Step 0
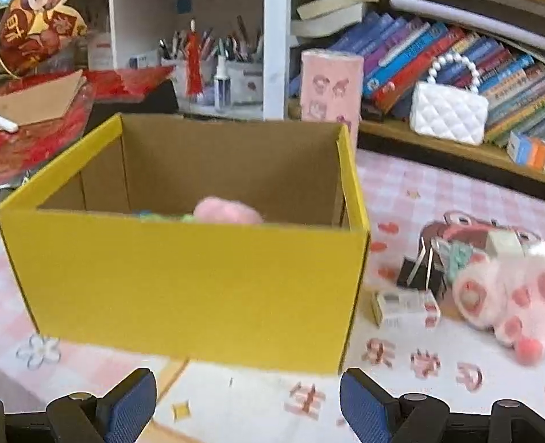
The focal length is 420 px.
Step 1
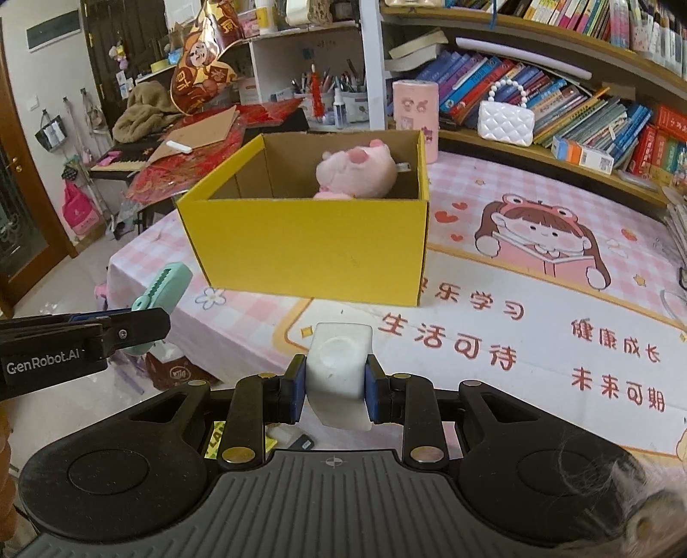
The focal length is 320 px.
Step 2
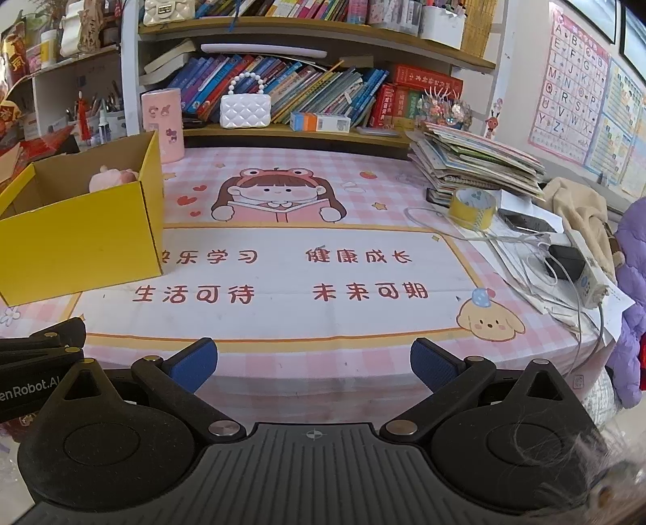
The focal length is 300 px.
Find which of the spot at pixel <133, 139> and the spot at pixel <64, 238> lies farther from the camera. The spot at pixel <133, 139>, I'd say.
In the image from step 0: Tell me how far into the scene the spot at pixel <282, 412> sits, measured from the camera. Close to 257 mm.
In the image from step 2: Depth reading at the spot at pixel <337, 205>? The spot at pixel <337, 205> sits about 478 mm away.
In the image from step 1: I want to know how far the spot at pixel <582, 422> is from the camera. Maybe 192 mm.
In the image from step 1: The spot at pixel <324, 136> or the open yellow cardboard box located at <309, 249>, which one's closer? The open yellow cardboard box located at <309, 249>, by the look of it.
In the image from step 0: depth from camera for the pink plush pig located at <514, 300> The camera is 291 mm from the pink plush pig located at <514, 300>.
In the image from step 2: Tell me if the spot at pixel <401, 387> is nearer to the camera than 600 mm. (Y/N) Y.
